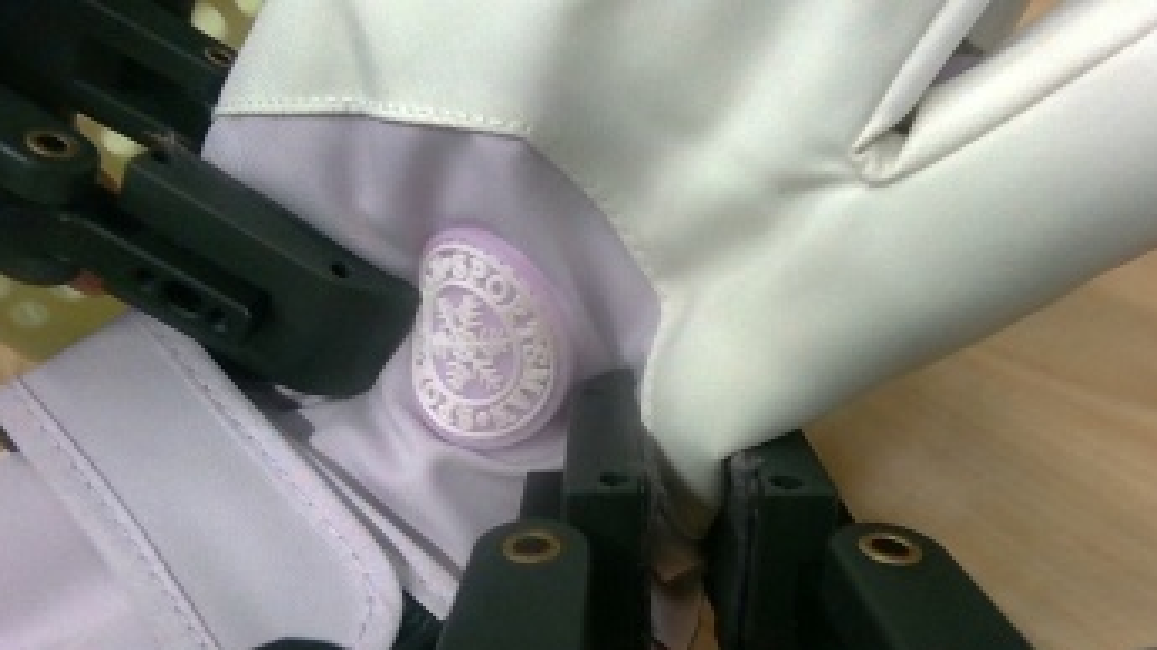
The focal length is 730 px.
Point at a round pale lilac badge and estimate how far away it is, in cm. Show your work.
Pixel: (491, 346)
Opposite edges: (489, 236), (489, 443)
Apparent span = 443 − 236 = 207 px
Physical span ≈ 2.9 cm
Depth = focal length × physical span / apparent span = 730 × 2.9 / 207 = 10.2 cm
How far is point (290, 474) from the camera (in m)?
0.103
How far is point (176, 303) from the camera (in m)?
0.085
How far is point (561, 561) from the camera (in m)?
0.066
